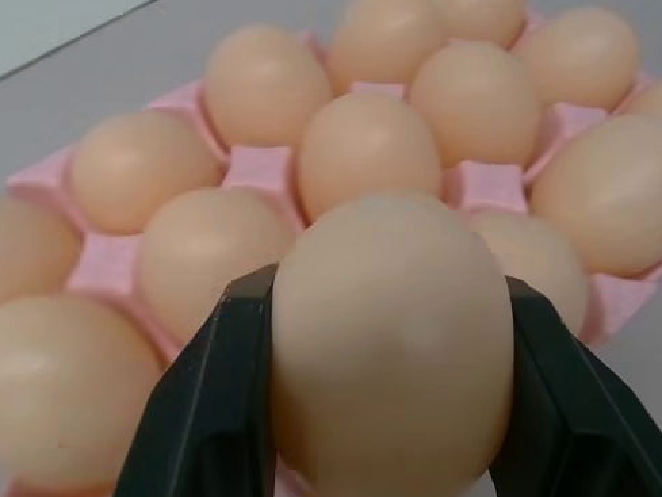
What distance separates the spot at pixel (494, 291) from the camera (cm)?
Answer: Close to 7.6 centimeters.
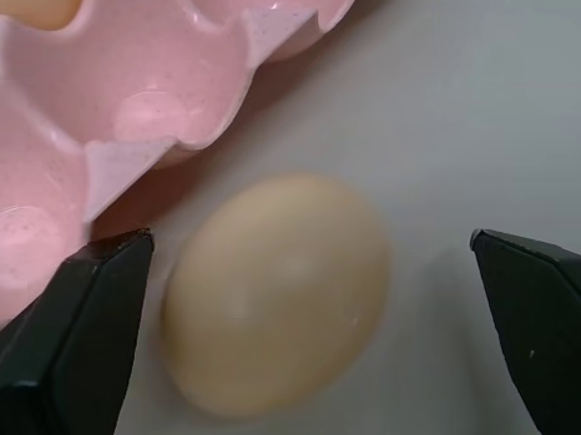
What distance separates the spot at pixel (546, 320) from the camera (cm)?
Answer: Close to 8.0 centimeters.
